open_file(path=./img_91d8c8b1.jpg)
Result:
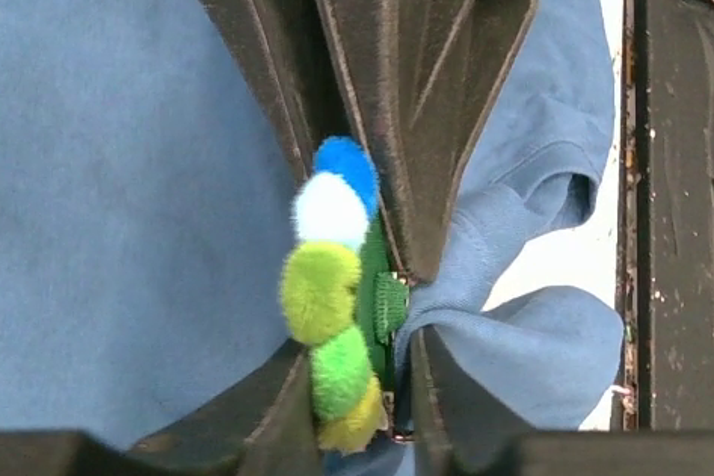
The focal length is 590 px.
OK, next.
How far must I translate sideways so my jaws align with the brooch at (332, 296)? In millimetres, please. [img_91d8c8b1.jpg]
5 to the left
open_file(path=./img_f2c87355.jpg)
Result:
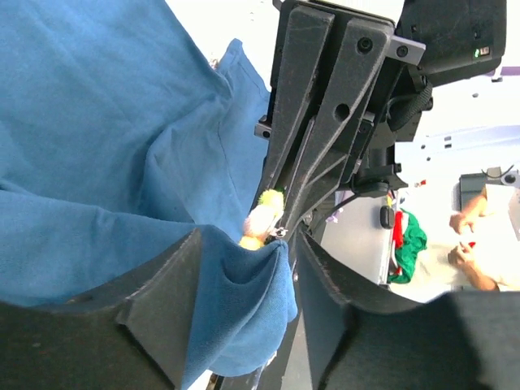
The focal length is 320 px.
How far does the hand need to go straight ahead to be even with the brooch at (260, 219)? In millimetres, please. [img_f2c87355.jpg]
7
